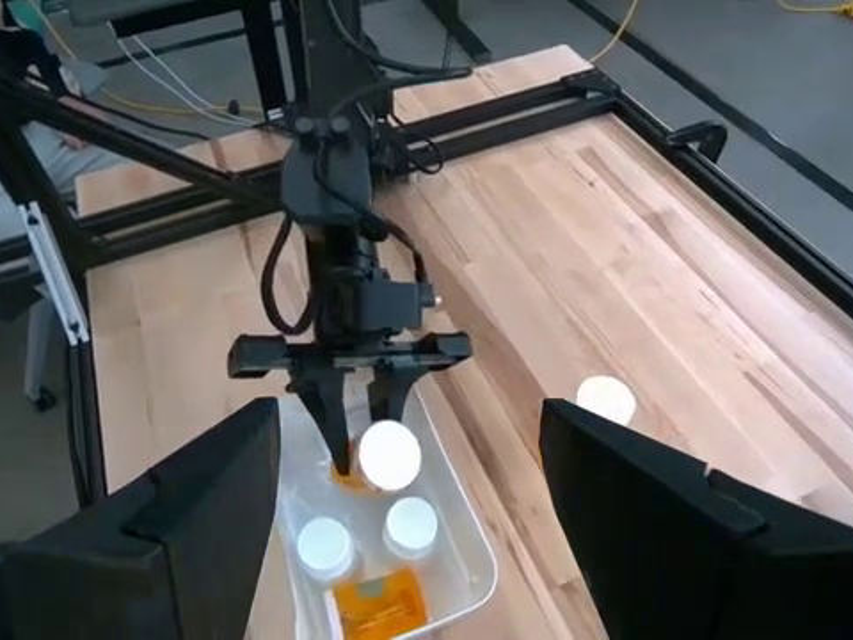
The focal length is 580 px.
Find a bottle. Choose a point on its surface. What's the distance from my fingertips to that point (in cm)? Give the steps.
Where the fingertips would meet: at (418, 420), depth ≈ 10.9 cm
Bottle: at (411, 532), depth ≈ 40.3 cm
Forward = object depth - fingertip depth = 40.3 - 10.9 = 29.4 cm
Right of the fingertips ≈ 2.3 cm
Down from the fingertips ≈ 12.9 cm
Distance = sqrt(forward^2 + right^2 + down^2) = sqrt(29.4^2 + 2.3^2 + 12.9^2) = 32.2 cm
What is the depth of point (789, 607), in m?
0.052
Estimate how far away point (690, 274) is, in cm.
61.8
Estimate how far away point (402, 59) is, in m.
2.582
